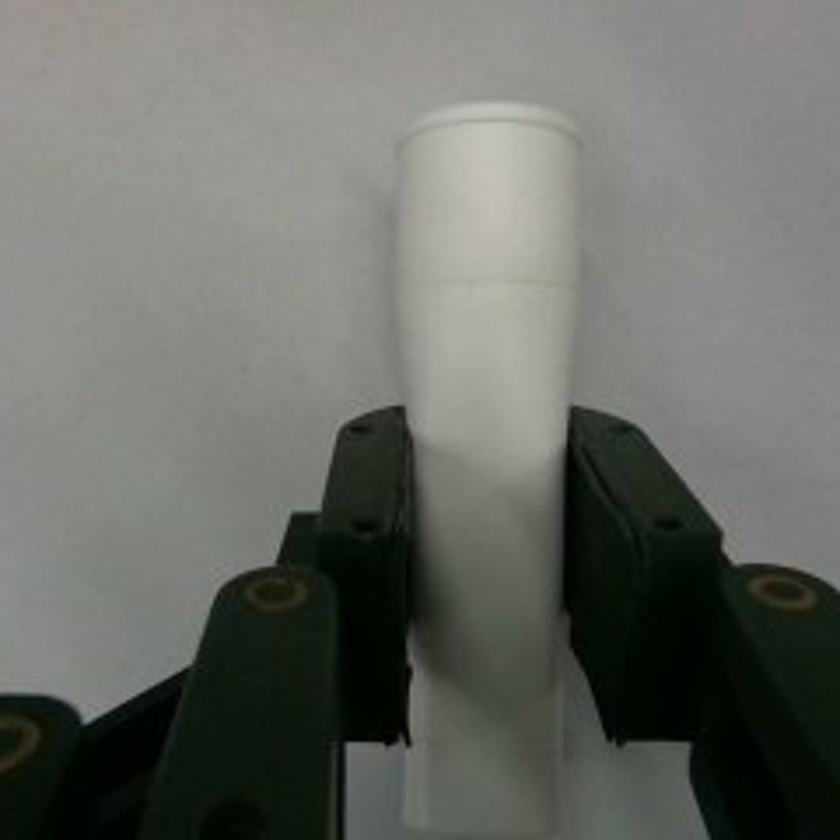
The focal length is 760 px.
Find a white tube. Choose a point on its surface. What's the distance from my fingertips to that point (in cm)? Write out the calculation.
Where the fingertips would meet: at (478, 463), depth ≈ 11.2 cm
White tube: at (488, 155), depth ≈ 8.6 cm
Ahead = object depth − fingertip depth = 8.6 − 11.2 = -2.6 cm
Right of the fingertips ≈ -0.1 cm
Down from the fingertips ≈ -3.6 cm
Straight-line distance = √(ahead² + right² + down²) = √((-2.6)² + (-0.1)² + (-3.6)²) = 4.4 cm
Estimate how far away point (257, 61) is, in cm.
12.4
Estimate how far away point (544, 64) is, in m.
0.121
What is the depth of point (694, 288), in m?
0.116
